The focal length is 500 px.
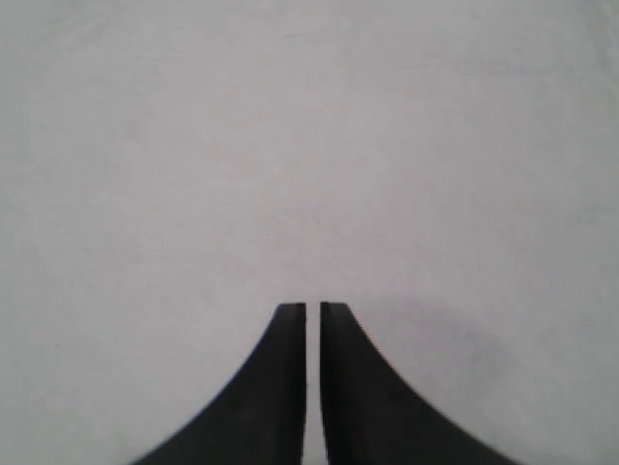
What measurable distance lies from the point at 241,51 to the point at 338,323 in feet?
0.907

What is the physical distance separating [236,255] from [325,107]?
11.0cm

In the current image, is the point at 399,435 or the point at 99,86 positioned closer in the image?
the point at 399,435

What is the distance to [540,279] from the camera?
22.2cm

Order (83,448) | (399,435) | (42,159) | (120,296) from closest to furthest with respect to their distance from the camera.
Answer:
(399,435), (83,448), (120,296), (42,159)

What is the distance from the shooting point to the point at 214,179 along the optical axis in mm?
272

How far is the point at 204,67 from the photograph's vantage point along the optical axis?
1.074 feet

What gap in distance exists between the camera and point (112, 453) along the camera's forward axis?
198 mm

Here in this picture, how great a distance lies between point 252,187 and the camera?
0.876 ft

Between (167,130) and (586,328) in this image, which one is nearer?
(586,328)

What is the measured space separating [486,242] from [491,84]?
0.103m

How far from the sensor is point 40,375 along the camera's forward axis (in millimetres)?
216

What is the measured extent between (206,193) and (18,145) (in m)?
0.121

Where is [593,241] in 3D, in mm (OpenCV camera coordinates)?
(128, 4, 229)

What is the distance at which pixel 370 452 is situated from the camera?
2.49 inches

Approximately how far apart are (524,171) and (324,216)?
102mm

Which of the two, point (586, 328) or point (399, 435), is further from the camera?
point (586, 328)

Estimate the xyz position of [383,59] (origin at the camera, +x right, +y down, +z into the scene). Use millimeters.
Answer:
(46, -109, 312)

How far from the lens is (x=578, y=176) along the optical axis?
24.8 centimetres

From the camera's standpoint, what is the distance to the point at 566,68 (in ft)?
0.939

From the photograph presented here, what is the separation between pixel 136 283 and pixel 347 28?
214 mm

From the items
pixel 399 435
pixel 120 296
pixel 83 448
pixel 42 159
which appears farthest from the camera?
pixel 42 159

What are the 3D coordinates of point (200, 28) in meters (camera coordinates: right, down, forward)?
(-0.078, -0.145, 0.353)
